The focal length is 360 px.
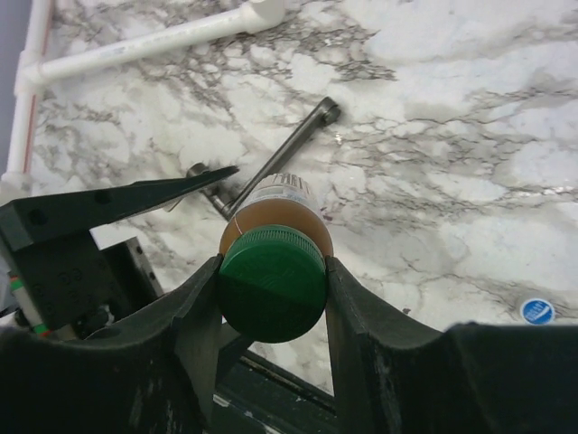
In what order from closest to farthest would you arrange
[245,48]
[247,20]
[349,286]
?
1. [349,286]
2. [247,20]
3. [245,48]

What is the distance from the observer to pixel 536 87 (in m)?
0.339

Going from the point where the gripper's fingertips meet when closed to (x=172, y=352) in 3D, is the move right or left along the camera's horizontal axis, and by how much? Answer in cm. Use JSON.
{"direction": "left", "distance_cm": 2.1}

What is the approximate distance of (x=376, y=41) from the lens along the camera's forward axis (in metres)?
0.389

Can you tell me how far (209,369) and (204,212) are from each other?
38.7cm

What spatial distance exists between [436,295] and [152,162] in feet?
1.364

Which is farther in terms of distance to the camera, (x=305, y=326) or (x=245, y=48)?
(x=245, y=48)

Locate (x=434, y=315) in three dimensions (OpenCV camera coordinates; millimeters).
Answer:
(158, 105, 389)

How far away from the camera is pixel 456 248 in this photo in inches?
14.82

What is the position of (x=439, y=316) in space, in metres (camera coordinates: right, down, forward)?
(0.163, 0.106, 0.388)

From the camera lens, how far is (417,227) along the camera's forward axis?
389 mm

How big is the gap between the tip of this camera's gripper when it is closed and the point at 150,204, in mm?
92

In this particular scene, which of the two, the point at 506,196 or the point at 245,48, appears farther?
the point at 245,48

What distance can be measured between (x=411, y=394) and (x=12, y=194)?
1.779ft

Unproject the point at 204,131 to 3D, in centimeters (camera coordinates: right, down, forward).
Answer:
(-11.7, -11.8, 47.5)

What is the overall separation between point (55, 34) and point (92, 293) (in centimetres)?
57.0

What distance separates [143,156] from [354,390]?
50.5 cm

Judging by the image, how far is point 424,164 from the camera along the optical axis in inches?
15.01

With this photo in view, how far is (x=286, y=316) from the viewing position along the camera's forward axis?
0.428 feet

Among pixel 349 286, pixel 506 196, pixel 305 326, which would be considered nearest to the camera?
pixel 349 286

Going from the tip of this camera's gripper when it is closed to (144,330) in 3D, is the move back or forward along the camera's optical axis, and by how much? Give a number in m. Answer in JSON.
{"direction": "back", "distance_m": 0.072}

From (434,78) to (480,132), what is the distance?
74 mm

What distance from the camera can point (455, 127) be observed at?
367mm

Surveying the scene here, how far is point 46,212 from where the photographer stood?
163mm

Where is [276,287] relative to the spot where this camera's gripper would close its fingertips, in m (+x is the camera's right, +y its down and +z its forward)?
(0.000, 0.005, -0.022)

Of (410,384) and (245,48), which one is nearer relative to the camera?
(410,384)

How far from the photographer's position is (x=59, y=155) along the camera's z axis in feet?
1.894
